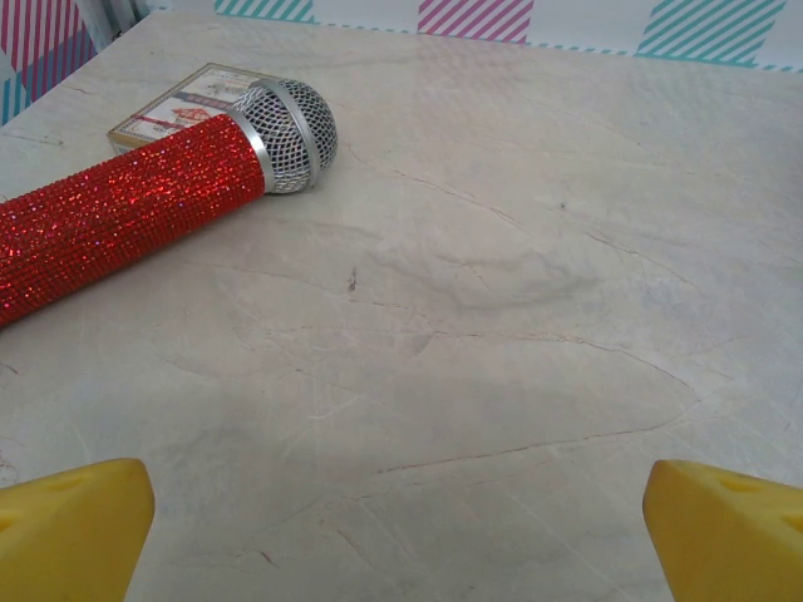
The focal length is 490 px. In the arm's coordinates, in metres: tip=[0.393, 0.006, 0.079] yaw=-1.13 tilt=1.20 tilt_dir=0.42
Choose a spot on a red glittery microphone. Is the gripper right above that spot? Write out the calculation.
Red glittery microphone: pixel (126, 213)
Spot straight below the gripper: (387, 575)
Error right in the image ≈ -0.101 m
Error up in the image ≈ 0.115 m
Image right, in the arm's axes = (cos(yaw), sin(yaw)) = (cos(-1.13), sin(-1.13)) = (0.427, -0.904)
Image up, in the arm's axes = (-sin(yaw), cos(yaw)) = (0.904, 0.427)
Move = error right * image right + error up * image up = -0.101 * (0.427, -0.904) + 0.115 * (0.904, 0.427) = (0.061, 0.140) m
New position = tip + move = (0.393, 0.006) + (0.061, 0.140) = (0.454, 0.146) m
Length of the move = sqrt(0.061^2 + 0.140^2) = 0.153 m
Lined up (within 0.02 m)? 0.153 >= 0.02, so no
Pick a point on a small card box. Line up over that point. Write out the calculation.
Small card box: pixel (176, 107)
Spot straight below the gripper: (387, 575)
Error right in the image ≈ -0.114 m
Error up in the image ≈ 0.217 m
Image right, in the arm's axes = (cos(yaw), sin(yaw)) = (cos(-1.13), sin(-1.13)) = (0.427, -0.904)
Image up, in the arm's axes = (-sin(yaw), cos(yaw)) = (0.904, 0.427)
Move = error right * image right + error up * image up = -0.114 * (0.427, -0.904) + 0.217 * (0.904, 0.427) = (0.147, 0.196) m
New position = tip + move = (0.393, 0.006) + (0.147, 0.196) = (0.540, 0.202) m
Length of the move = sqrt(0.147^2 + 0.196^2) = 0.245 m
Lined up to begin with (within 0.02 m)? 0.245 >= 0.02, so no
